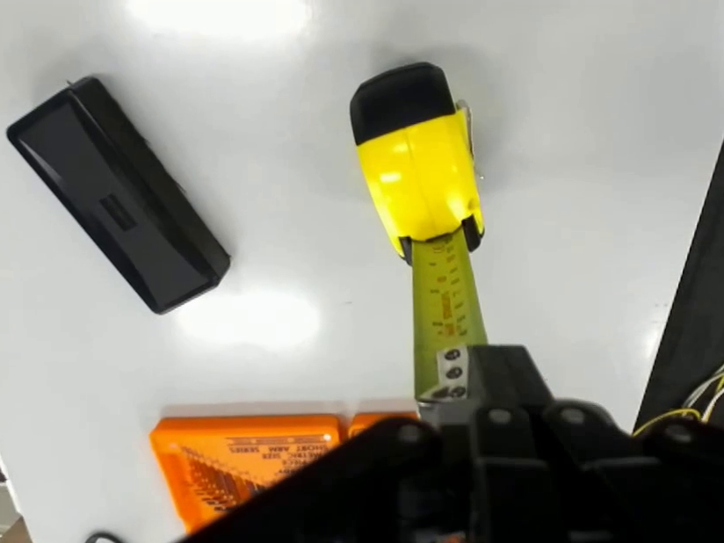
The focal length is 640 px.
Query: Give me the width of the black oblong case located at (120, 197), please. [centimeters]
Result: 5.3
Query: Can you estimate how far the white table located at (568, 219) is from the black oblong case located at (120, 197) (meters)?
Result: 0.237
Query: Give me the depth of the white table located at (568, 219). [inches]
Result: 13.9
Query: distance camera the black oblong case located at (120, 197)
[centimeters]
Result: 33.0
